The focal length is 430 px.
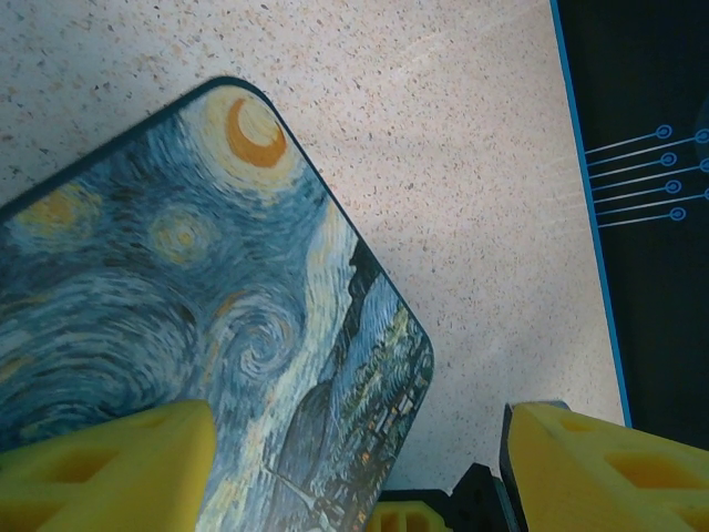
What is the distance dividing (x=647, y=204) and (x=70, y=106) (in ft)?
2.200

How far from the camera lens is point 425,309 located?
0.295m

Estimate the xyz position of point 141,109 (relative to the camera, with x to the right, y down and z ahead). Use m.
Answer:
(-0.086, -0.063, 0.174)

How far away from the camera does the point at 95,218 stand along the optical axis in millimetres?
88

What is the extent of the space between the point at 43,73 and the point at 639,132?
0.672 metres

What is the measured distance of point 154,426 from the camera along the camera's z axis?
0.078 m

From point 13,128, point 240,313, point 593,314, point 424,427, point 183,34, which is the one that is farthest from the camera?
point 593,314

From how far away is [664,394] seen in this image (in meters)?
0.613

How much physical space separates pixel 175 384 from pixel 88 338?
2.1cm

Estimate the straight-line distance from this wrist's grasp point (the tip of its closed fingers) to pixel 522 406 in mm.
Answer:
34

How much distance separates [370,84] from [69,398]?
253 millimetres

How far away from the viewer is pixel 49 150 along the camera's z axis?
0.149 metres

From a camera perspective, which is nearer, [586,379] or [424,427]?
[424,427]

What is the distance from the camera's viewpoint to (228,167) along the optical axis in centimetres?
11.2

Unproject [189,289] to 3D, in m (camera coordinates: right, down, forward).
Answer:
(-0.039, 0.006, 0.102)

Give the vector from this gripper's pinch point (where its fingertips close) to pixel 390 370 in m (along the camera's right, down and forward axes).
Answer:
(0.011, 0.002, 0.057)

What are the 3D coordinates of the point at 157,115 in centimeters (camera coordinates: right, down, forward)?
(-4.6, -3.5, 10.1)

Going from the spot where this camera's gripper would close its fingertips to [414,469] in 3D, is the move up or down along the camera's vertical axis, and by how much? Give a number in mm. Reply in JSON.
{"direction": "down", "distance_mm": 93}

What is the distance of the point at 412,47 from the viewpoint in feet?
1.053

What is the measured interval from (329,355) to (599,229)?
632 millimetres

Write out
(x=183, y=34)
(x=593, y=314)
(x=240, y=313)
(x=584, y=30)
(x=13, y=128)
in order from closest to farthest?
1. (x=240, y=313)
2. (x=13, y=128)
3. (x=183, y=34)
4. (x=593, y=314)
5. (x=584, y=30)

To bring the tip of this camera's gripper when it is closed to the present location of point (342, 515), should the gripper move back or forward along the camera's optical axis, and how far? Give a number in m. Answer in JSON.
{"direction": "forward", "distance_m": 0.035}

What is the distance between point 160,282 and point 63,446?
0.038 meters

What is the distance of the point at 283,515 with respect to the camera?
113mm

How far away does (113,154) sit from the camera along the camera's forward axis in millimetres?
92

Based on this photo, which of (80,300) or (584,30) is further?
(584,30)
